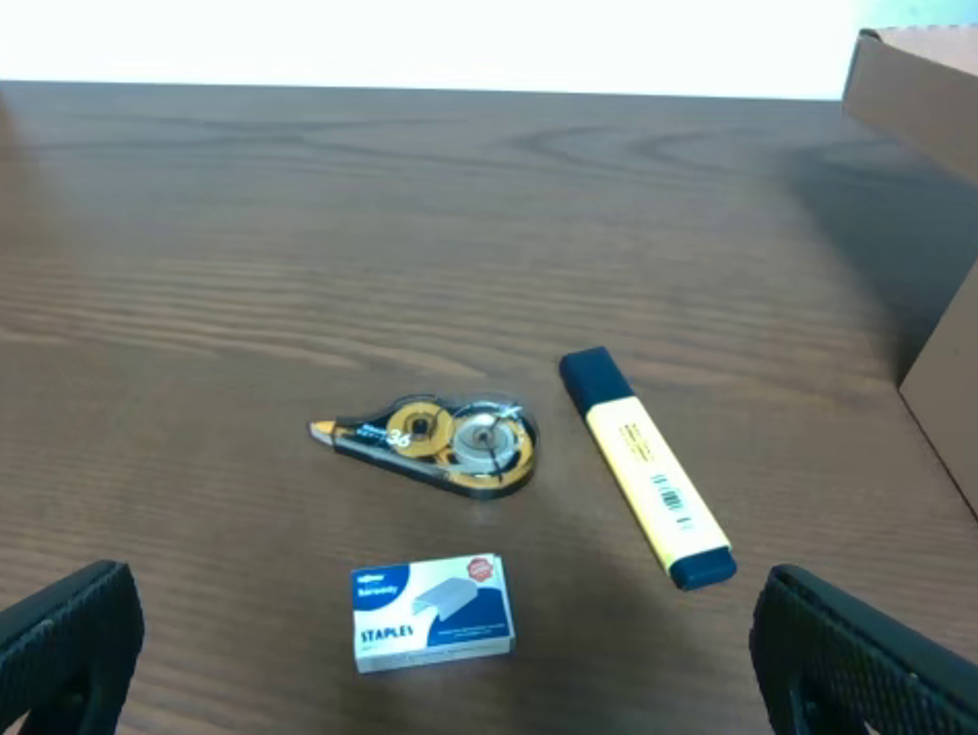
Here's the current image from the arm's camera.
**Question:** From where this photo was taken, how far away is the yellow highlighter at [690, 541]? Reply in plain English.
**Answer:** The range from the camera to the yellow highlighter at [690, 541] is 23.9 centimetres.

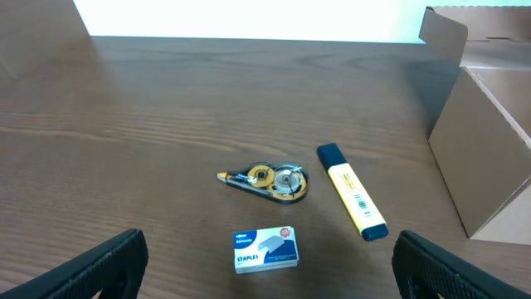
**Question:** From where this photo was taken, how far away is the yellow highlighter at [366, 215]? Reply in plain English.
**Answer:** The range from the camera to the yellow highlighter at [366, 215] is 24.3 centimetres.

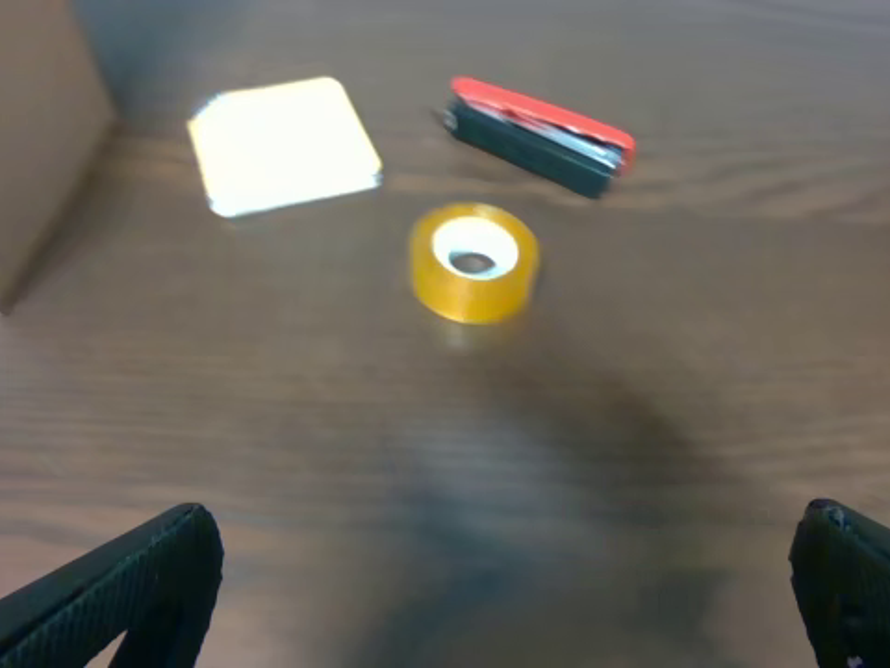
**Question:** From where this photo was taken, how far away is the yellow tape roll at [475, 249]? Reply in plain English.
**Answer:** The range from the camera to the yellow tape roll at [475, 249] is 27.3 centimetres.

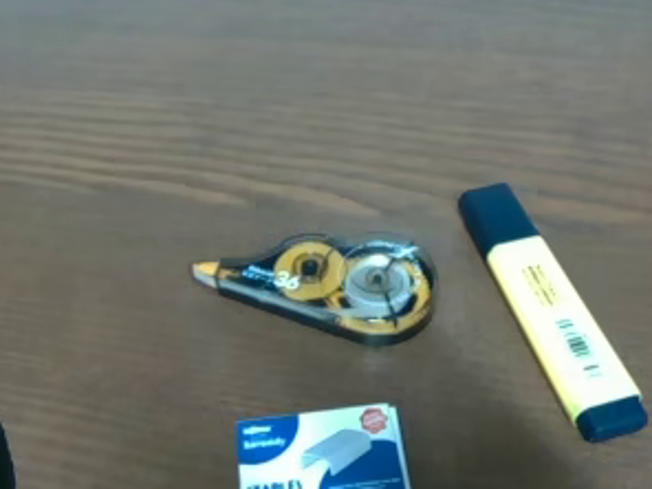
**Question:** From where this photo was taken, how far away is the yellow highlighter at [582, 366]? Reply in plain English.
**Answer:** The range from the camera to the yellow highlighter at [582, 366] is 24.6 centimetres.

